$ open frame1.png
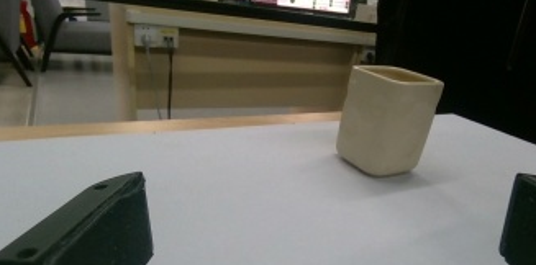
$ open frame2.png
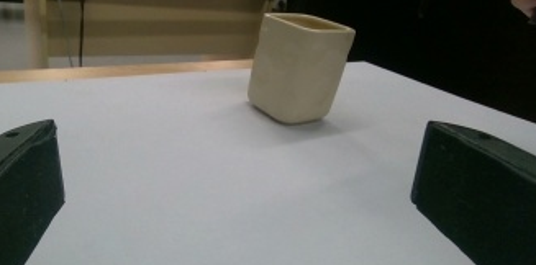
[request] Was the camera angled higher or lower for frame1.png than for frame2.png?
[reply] Higher
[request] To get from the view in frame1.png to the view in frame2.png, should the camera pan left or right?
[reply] Right
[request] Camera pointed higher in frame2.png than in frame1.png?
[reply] No
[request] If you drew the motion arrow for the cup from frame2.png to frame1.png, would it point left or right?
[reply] Right
